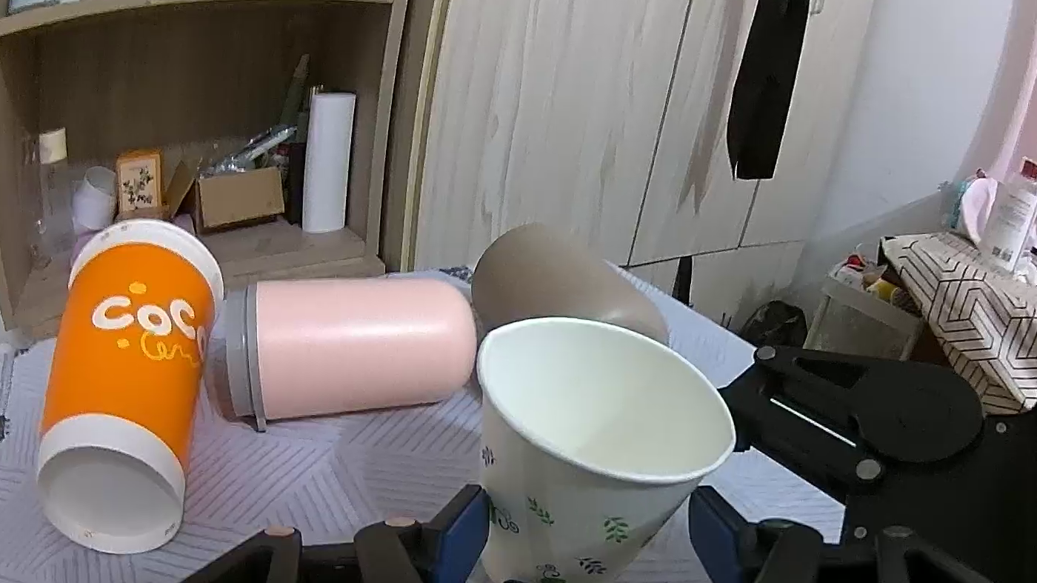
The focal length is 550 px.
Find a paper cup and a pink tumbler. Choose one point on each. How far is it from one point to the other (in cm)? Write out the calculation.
Paper cup: pixel (595, 487), depth ≈ 12.1 cm
Pink tumbler: pixel (324, 347), depth ≈ 21.2 cm
Gap across the image ≈ 11.6 cm
Depth gap = 21.2 - 12.1 = 9.1 cm
Distance = sqrt(gap across the image^2 + depth gap^2) = sqrt(11.6^2 + 9.1^2) = 14.7 cm
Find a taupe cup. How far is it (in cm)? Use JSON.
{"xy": [533, 272], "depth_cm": 27.0}
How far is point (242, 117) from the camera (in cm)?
64.6
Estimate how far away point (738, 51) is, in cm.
78.7
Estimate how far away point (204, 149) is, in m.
0.629
